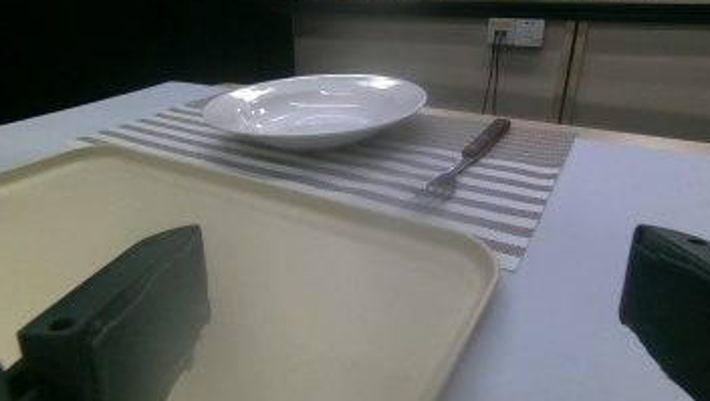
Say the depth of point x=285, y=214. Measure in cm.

Depth: 28.8cm.

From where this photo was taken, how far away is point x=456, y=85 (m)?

Depth: 1.514m.

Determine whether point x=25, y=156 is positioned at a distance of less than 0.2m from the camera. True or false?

false

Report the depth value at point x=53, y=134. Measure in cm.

I'd estimate 47.7cm.

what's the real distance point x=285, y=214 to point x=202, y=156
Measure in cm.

Best guess: 15.2cm.

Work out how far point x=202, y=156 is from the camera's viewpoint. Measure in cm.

Roughly 40.0cm from the viewpoint.

